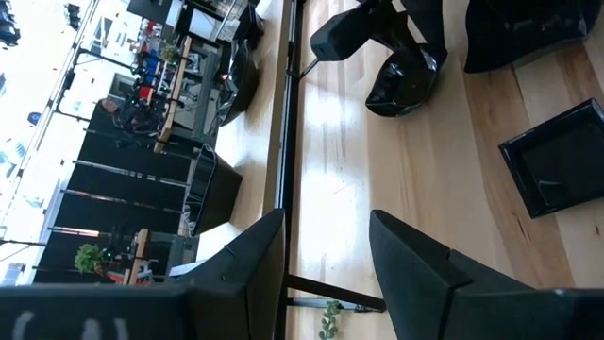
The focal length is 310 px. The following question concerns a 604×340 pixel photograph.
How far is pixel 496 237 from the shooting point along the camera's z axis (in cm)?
24.2

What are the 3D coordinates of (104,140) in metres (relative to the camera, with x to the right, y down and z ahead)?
(-2.267, -0.369, 3.439)

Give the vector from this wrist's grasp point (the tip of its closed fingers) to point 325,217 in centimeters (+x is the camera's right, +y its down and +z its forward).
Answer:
(2.0, 4.6, 33.2)

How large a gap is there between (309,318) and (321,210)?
0.492 feet

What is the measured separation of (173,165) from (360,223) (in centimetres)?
367.7

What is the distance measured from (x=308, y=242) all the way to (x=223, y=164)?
206 mm

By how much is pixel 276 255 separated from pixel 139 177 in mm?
3945

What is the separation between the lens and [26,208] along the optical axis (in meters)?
3.120

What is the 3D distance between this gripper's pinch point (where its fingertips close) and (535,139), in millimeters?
203

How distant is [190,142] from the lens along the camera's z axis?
11.097 ft

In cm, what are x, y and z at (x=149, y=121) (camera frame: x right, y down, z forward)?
(-169.1, -56.2, 332.8)

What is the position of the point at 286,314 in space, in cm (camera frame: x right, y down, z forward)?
(-2.7, 21.3, 45.9)

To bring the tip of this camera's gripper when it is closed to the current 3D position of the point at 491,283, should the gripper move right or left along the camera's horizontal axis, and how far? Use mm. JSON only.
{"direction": "right", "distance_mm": 27}

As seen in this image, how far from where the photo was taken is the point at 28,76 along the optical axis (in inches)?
129.51

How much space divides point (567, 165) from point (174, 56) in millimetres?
3919

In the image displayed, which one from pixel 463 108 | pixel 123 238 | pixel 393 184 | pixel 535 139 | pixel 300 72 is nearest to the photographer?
pixel 535 139

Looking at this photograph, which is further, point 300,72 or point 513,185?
point 300,72

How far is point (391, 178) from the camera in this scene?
35.4 cm

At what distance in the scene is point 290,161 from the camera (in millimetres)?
561

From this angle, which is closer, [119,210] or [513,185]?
[513,185]

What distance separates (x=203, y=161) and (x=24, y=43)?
440.0 centimetres

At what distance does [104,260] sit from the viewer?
100.75 inches

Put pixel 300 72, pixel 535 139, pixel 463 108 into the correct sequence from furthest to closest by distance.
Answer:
pixel 300 72
pixel 463 108
pixel 535 139

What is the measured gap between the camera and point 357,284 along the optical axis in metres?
0.356

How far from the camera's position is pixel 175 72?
11.328 ft

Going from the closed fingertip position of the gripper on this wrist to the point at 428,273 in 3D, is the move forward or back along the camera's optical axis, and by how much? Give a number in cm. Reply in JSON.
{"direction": "back", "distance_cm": 4.3}
